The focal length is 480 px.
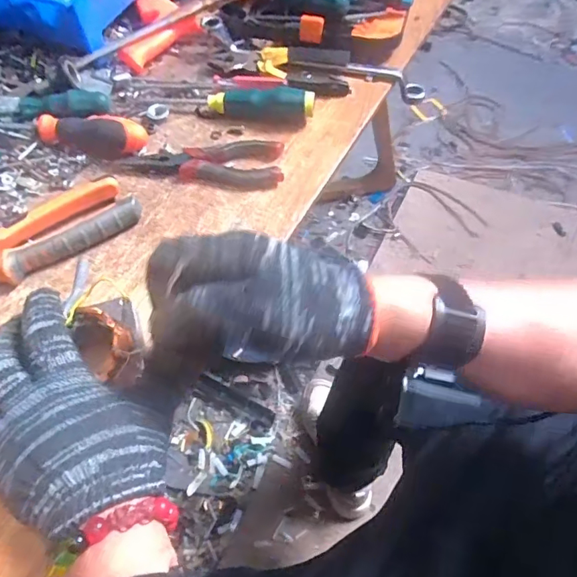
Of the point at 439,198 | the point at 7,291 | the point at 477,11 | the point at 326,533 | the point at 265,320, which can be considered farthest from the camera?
the point at 477,11

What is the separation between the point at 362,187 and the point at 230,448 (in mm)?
885

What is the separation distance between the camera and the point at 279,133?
50.3 cm

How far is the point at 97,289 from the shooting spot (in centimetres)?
38.6

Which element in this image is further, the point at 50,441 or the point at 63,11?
the point at 63,11

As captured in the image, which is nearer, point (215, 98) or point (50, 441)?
point (50, 441)

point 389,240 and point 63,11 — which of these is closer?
point 63,11

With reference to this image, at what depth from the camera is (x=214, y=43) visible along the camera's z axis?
1.844ft

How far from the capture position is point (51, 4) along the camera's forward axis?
0.48 m

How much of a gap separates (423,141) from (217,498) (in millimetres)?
1328

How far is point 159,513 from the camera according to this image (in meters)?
0.26

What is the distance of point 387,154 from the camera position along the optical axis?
4.915 ft

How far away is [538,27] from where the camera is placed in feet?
7.79

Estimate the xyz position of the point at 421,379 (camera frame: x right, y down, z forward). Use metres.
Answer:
(0.080, 0.056, 0.291)

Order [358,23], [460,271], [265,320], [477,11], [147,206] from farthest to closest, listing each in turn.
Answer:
[477,11] > [460,271] > [358,23] > [147,206] > [265,320]

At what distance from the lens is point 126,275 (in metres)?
0.40

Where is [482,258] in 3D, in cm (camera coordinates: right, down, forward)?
(52.3, -8.0, 131.1)

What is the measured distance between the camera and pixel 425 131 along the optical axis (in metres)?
1.72

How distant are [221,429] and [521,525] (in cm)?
76.3

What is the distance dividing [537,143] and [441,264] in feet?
2.31

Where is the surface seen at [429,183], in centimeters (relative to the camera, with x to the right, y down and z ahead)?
(43.3, -32.2, 150.0)

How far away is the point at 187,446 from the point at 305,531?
30.7 centimetres

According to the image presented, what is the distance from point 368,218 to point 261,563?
962 millimetres
